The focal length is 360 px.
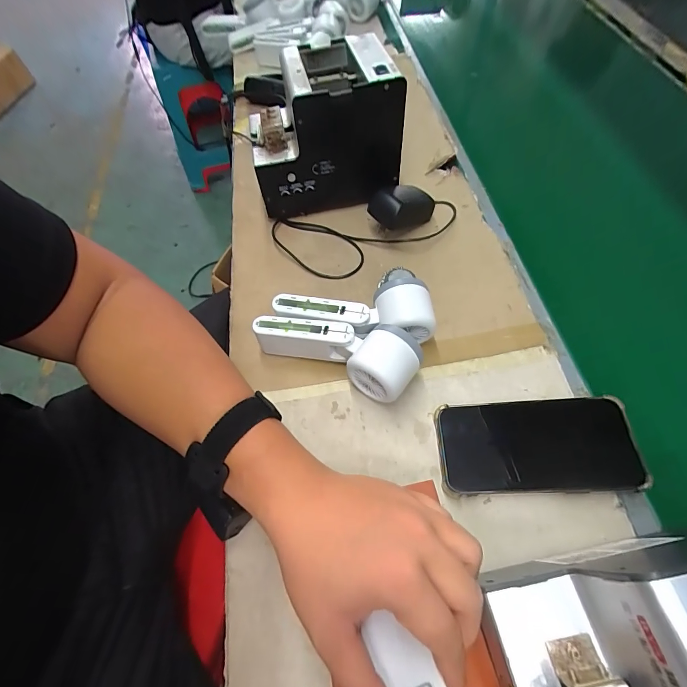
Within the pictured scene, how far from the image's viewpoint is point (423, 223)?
19.15 inches

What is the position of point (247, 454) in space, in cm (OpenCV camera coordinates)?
(-6.4, 7.4, 24.0)

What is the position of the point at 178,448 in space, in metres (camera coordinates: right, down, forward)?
(-0.123, 0.078, 0.270)

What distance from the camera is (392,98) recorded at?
403 mm

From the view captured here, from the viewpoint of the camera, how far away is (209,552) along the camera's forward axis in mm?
476

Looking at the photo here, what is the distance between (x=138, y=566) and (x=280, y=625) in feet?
0.588

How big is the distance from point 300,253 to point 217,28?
79.7 cm

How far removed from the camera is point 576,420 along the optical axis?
325 millimetres

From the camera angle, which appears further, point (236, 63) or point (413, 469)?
point (236, 63)

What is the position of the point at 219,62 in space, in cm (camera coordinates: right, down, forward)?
(-50.5, -114.2, 146.8)

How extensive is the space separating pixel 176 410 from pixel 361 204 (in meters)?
0.384

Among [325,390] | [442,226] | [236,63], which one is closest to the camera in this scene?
[325,390]

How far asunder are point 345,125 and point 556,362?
0.348 metres

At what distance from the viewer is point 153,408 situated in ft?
0.849

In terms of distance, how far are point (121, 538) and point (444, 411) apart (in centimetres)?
33.7

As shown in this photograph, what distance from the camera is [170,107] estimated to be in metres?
1.761

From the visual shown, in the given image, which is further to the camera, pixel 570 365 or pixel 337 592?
pixel 570 365

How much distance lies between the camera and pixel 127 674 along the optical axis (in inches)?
13.12

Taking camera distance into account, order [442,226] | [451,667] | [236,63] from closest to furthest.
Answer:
[451,667] → [442,226] → [236,63]

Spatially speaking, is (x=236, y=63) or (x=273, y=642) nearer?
(x=273, y=642)

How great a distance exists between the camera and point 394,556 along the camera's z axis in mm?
202

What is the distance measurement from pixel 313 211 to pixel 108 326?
0.321 metres

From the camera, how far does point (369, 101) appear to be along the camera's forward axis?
398mm
